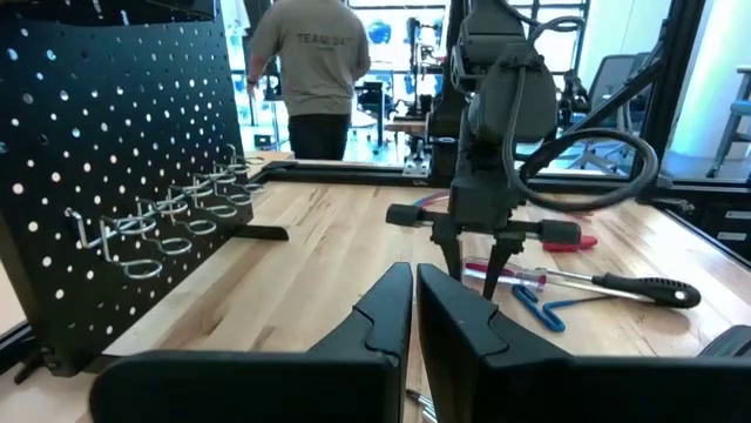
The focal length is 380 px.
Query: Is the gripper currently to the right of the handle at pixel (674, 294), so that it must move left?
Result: nope
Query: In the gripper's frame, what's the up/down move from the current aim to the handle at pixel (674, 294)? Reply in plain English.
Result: 16 cm down in the wrist view.
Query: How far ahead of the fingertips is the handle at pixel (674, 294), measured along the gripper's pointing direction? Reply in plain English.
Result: 25 cm or so.
